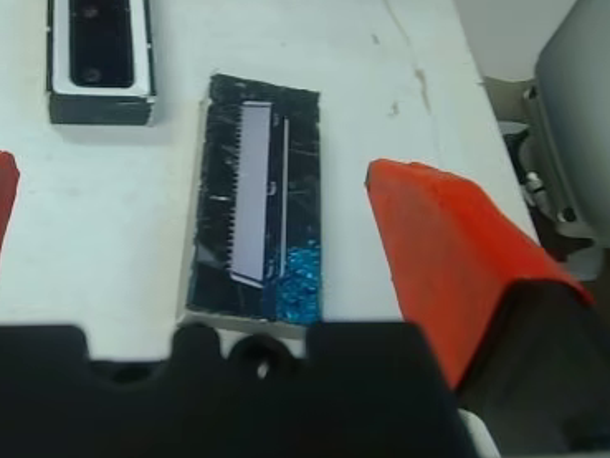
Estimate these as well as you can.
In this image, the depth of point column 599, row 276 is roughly 17 in.
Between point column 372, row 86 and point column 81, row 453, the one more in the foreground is point column 81, row 453.
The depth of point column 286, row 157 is 8 in.
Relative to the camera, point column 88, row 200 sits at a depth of 8 in.
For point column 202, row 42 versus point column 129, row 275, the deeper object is point column 202, row 42.
